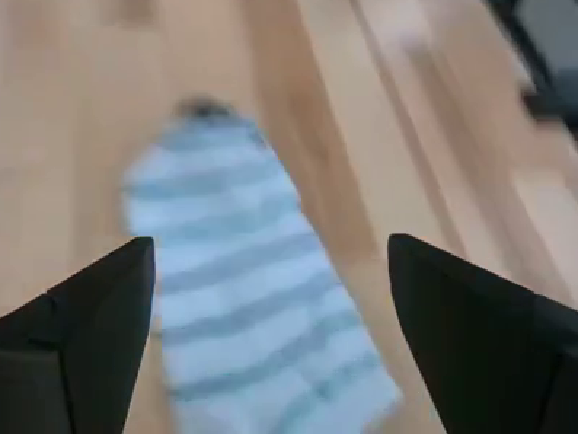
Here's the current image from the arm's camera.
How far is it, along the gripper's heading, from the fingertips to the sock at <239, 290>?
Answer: 3.0 in
